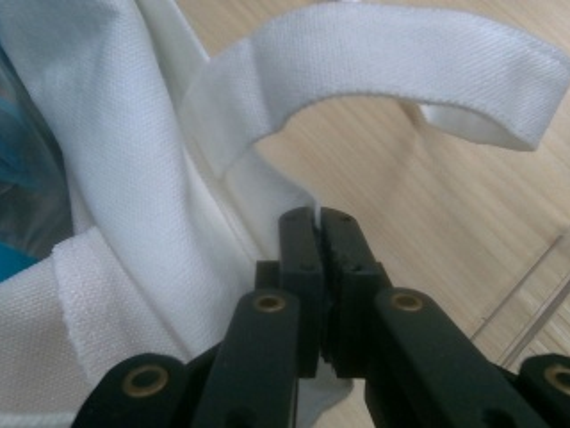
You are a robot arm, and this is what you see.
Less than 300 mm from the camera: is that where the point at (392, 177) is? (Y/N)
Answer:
Y
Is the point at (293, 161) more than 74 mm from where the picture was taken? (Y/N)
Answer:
Y
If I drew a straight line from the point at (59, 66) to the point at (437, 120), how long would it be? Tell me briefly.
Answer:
About 160 mm apart.
